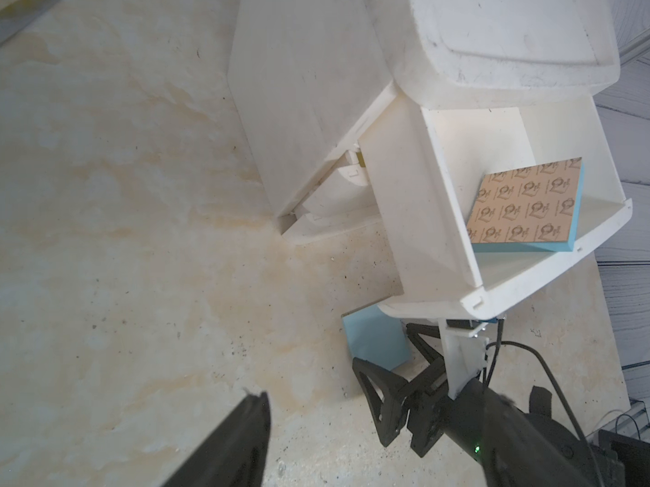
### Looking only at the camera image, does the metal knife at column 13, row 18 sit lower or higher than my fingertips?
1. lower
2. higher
2

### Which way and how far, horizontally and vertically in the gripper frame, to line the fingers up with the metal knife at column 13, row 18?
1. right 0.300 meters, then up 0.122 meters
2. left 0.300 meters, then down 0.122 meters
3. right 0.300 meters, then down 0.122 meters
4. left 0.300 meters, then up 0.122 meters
4

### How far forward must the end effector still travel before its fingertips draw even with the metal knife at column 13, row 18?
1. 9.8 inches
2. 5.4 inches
1

